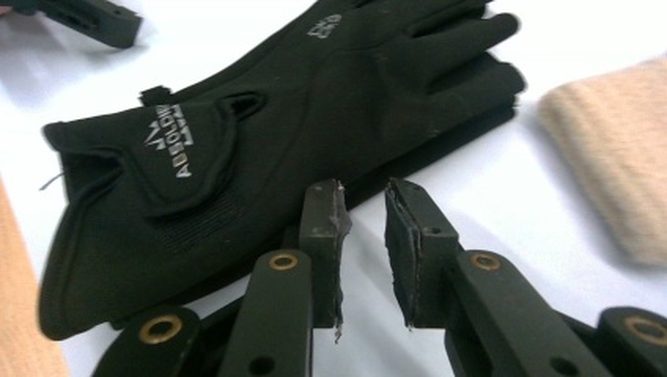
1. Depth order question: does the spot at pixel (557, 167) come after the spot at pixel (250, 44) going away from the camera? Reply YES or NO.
NO
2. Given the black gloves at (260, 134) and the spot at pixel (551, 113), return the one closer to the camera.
the black gloves at (260, 134)
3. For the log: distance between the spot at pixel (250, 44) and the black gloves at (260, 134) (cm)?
about 11.1 cm
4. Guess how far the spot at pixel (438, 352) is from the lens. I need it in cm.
about 11.1 cm
